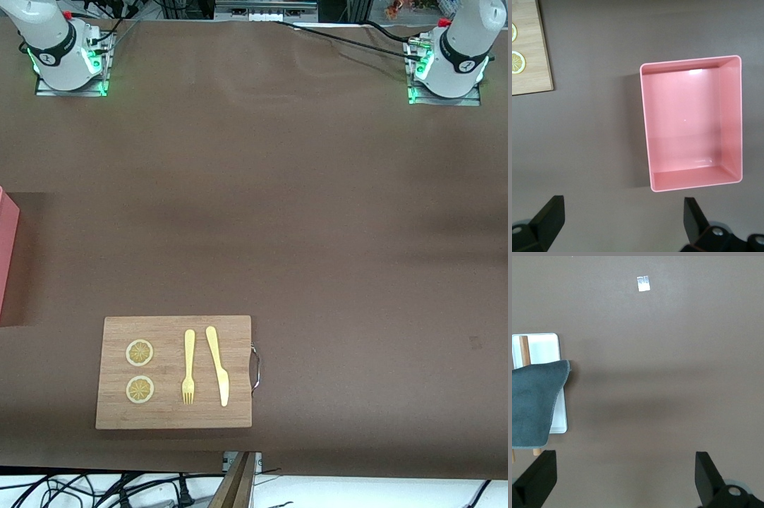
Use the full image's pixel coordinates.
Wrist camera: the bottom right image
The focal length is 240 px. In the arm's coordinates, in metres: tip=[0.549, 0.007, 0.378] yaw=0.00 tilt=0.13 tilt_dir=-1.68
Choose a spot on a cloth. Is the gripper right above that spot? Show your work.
Cloth: at (523, 407)
Where the gripper would land: (639, 358)
Offset right in the image: about -0.215 m
Offset up in the image: about -0.067 m
Image right, in the arm's axes = (cos(yaw), sin(yaw)) = (cos(0.00), sin(0.00)) = (1.000, 0.000)
Image up, in the arm's axes = (-sin(yaw), cos(yaw)) = (0.000, 1.000)
Move = offset right * image right + offset up * image up = -0.215 * (1.000, 0.000) + (-0.067) * (0.000, 1.000) = (-0.215, -0.067) m
New position = tip + move = (0.549, 0.007) + (-0.215, -0.067) = (0.334, -0.060) m
Length of the move = sqrt((-0.215)^2 + (-0.067)^2) = 0.225 m
Lined up (within 0.02 m)? 0.225 >= 0.02, so no
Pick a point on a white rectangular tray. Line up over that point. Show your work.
White rectangular tray: at (543, 347)
Where the gripper would land: (639, 358)
Offset right in the image: about -0.218 m
Offset up in the image: about 0.030 m
Image right, in the arm's axes = (cos(yaw), sin(yaw)) = (cos(0.00), sin(0.00)) = (1.000, 0.000)
Image up, in the arm's axes = (-sin(yaw), cos(yaw)) = (0.000, 1.000)
Move = offset right * image right + offset up * image up = -0.218 * (1.000, 0.000) + 0.030 * (0.000, 1.000) = (-0.218, 0.030) m
New position = tip + move = (0.549, 0.007) + (-0.218, 0.030) = (0.331, 0.037) m
Length of the move = sqrt((-0.218)^2 + 0.030^2) = 0.220 m
Lined up already (within 0.02 m)? 0.220 >= 0.02, so no
